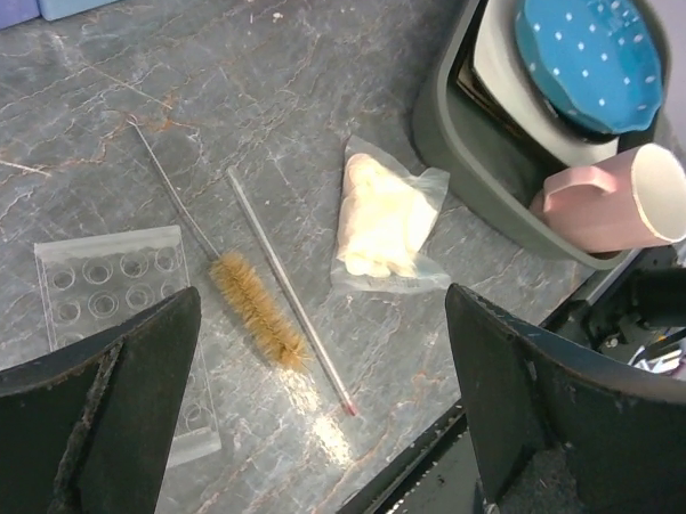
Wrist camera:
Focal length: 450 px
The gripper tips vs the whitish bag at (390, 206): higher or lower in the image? Lower.
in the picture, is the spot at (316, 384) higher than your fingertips No.
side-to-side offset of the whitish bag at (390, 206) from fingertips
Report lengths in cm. 5.2 centimetres right.
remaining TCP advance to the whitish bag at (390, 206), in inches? 6.4 inches.
